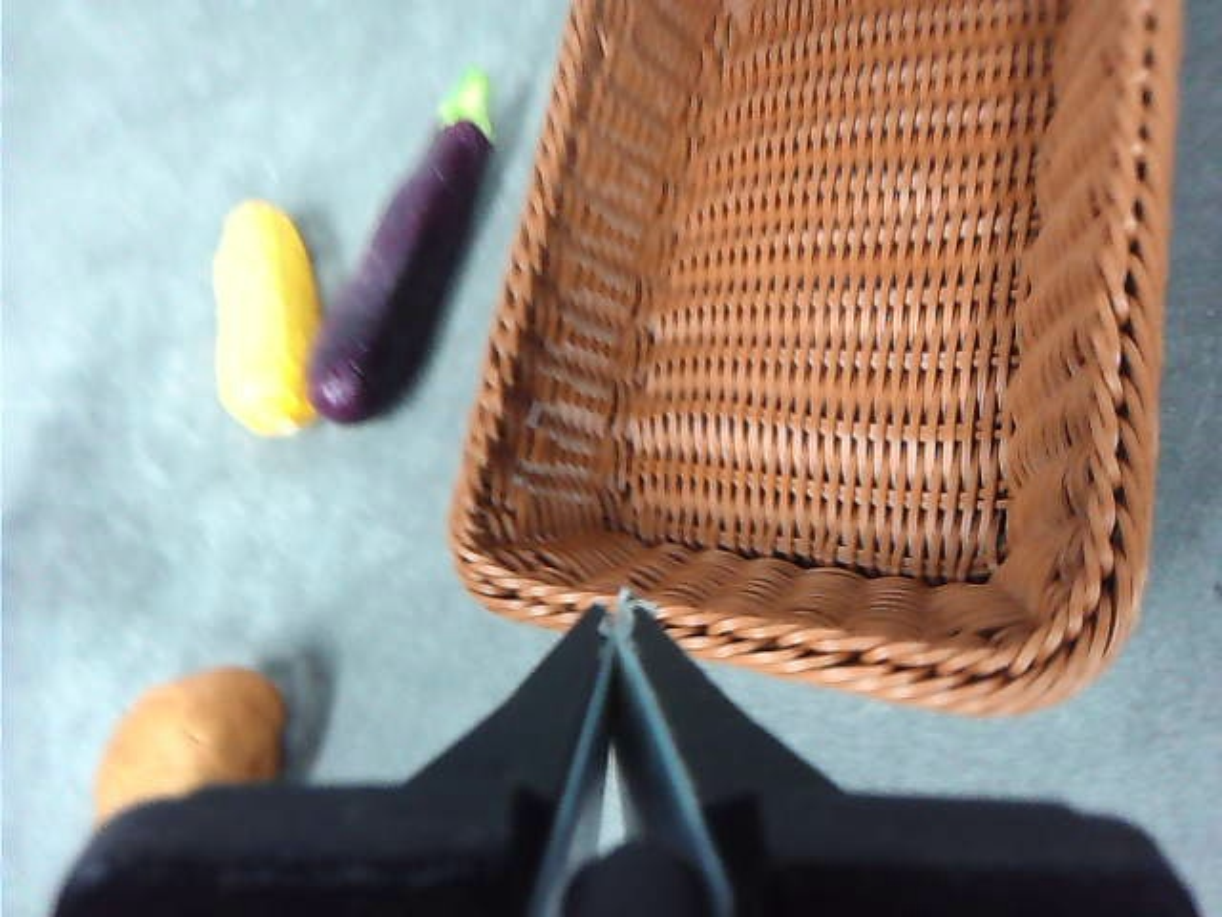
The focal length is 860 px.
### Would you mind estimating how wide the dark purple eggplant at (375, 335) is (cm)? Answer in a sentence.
To fit around the dark purple eggplant at (375, 335), the fingers should spread 4.0 centimetres.

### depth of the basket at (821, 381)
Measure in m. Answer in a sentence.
Looking through the camera, the basket at (821, 381) is about 0.290 metres away.

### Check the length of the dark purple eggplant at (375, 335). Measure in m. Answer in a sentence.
The longest measurement of the dark purple eggplant at (375, 335) is around 0.149 metres.

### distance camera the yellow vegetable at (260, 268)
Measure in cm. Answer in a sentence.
The yellow vegetable at (260, 268) is at a depth of 41.6 centimetres.

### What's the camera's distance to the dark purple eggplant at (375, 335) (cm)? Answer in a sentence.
The dark purple eggplant at (375, 335) appears at a camera distance of 37.1 centimetres.

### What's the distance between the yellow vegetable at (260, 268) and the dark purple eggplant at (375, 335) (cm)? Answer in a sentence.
The distance from the yellow vegetable at (260, 268) to the dark purple eggplant at (375, 335) is 9.0 centimetres.

